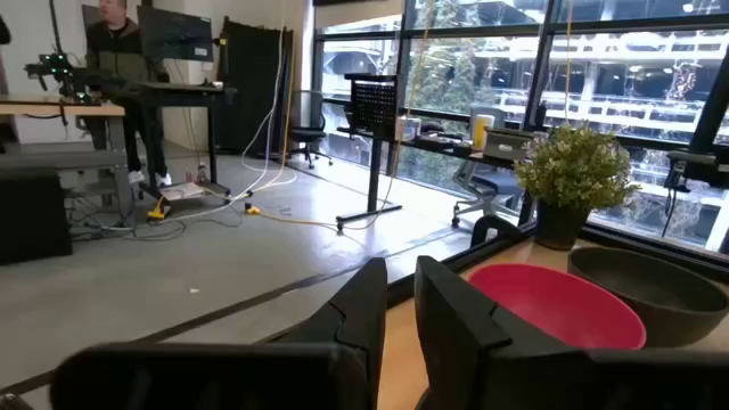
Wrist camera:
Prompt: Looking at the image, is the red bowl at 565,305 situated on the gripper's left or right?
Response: right

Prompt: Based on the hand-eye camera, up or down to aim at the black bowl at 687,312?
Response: down

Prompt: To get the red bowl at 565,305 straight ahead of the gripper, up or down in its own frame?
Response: down

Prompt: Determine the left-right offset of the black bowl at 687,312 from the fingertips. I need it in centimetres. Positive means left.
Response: -29

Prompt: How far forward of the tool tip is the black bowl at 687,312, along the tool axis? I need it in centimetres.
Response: 20

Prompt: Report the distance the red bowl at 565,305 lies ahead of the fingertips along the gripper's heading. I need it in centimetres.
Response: 24

